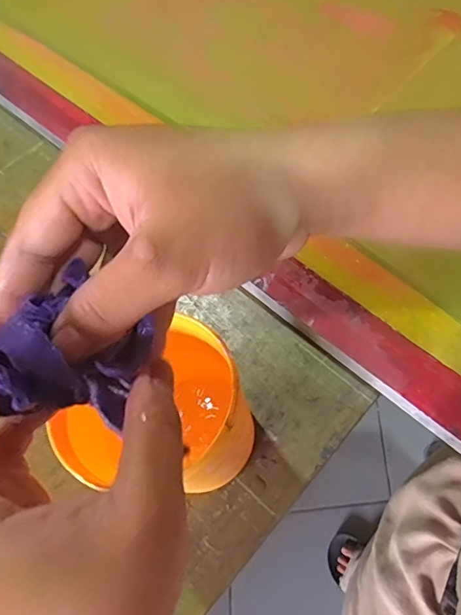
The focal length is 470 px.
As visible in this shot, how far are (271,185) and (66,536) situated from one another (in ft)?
0.38

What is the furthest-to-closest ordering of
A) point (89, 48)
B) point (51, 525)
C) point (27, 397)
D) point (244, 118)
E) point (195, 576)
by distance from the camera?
point (89, 48), point (244, 118), point (195, 576), point (27, 397), point (51, 525)

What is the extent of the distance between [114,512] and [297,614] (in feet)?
3.74

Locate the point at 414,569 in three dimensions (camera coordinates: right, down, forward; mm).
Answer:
(132, 184, 311)

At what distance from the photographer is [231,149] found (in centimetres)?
15.2

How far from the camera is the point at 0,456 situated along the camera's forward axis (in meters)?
0.19

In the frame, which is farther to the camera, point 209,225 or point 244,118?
point 244,118

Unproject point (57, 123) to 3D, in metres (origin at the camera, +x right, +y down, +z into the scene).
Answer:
(-0.147, -0.168, 0.463)

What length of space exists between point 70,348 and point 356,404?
227mm

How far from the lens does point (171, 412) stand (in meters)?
0.16

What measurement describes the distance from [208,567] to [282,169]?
0.27m

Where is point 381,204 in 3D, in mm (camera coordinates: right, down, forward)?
(60, -40, 171)

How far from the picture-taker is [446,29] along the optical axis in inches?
17.63

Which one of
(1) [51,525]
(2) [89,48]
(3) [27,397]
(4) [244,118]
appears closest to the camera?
(1) [51,525]

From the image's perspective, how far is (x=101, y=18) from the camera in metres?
0.53

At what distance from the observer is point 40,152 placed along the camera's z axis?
0.49m

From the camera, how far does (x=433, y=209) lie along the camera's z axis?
177 mm

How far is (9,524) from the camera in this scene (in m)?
0.14

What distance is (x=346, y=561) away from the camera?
1067 mm

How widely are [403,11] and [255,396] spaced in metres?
0.43

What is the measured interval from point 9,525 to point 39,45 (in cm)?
52.0

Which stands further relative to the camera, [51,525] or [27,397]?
[27,397]

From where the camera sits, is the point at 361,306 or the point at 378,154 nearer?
the point at 378,154
